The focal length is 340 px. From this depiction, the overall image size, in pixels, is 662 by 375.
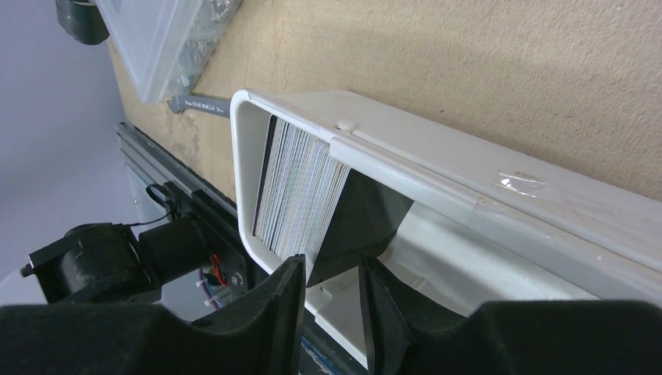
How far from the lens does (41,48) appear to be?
448mm

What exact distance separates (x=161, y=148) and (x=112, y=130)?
0.571ft

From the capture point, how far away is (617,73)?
4.16 inches

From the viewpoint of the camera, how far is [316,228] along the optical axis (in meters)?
0.15

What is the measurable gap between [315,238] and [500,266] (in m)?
0.08

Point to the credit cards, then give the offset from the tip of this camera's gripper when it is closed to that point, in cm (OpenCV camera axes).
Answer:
[300, 183], offset (-1.4, -3.0, -0.1)

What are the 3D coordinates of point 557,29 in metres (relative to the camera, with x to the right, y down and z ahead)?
(0.074, -0.055, 0.113)

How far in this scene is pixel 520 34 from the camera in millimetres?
121

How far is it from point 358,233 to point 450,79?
0.08 meters

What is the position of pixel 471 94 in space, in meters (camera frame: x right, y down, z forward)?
(0.056, -0.040, 0.140)

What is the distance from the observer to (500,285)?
152 mm

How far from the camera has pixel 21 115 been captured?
46.4 centimetres

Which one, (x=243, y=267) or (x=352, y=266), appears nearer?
(x=352, y=266)

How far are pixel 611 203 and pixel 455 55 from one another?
0.08m

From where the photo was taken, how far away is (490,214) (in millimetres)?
83

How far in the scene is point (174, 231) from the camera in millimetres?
366

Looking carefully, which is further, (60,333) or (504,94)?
(504,94)

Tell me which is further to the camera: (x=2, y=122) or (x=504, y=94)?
(x=2, y=122)

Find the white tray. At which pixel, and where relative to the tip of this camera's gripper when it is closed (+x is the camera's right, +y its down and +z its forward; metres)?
[438,148], offset (0.036, -0.041, -0.035)

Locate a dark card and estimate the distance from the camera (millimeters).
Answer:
[362, 218], 151 millimeters
